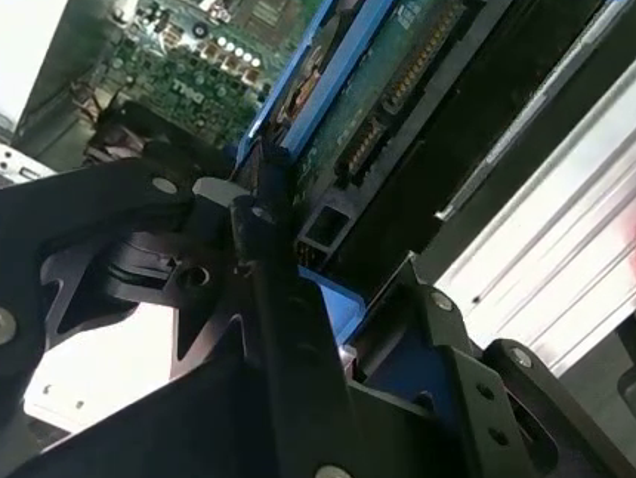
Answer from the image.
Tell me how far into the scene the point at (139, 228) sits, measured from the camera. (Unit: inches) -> 4.1 inches
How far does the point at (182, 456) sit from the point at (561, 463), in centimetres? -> 7.2 centimetres
